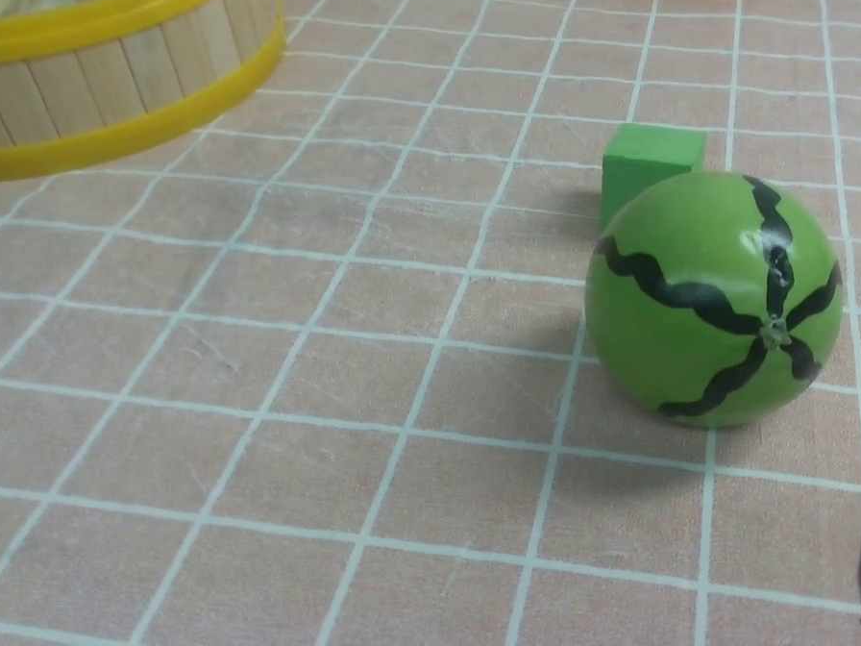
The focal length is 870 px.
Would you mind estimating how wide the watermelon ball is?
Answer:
0.074 m
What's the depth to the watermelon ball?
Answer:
0.234 m
